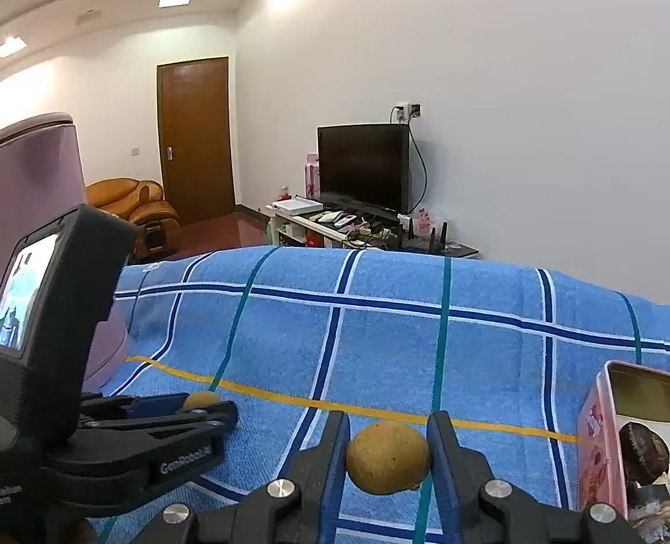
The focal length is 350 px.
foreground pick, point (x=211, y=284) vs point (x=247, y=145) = point (x=211, y=284)
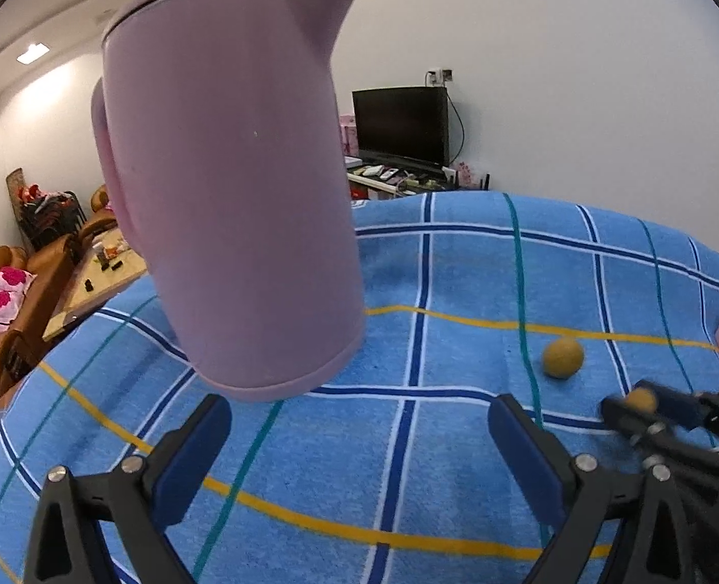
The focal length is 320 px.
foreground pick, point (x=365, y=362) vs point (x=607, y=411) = point (x=607, y=411)
